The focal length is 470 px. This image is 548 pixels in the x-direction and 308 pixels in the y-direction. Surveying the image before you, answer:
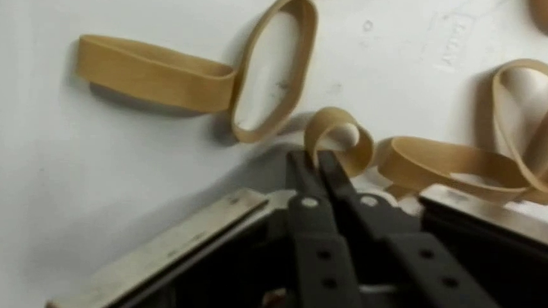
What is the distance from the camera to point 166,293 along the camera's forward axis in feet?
0.308

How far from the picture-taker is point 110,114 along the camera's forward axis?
0.556 feet

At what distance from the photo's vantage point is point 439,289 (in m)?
0.097

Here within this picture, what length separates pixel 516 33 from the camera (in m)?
0.183

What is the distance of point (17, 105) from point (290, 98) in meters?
0.099

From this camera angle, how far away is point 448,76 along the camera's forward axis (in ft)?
0.609

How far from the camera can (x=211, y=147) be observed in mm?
181

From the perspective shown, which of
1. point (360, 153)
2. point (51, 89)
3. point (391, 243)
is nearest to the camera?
point (391, 243)

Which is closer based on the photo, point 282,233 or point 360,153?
point 282,233

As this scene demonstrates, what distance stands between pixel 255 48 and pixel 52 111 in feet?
0.254

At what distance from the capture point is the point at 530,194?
0.196 m

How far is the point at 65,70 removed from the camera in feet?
0.526

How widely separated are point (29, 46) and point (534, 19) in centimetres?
18.3

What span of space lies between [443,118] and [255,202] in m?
0.101

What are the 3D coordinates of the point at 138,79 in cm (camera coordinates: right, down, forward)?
(-4.5, -2.5, 15.3)

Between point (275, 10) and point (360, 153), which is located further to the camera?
point (360, 153)

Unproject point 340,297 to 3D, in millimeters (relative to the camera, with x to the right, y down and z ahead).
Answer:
(12, 27, 91)

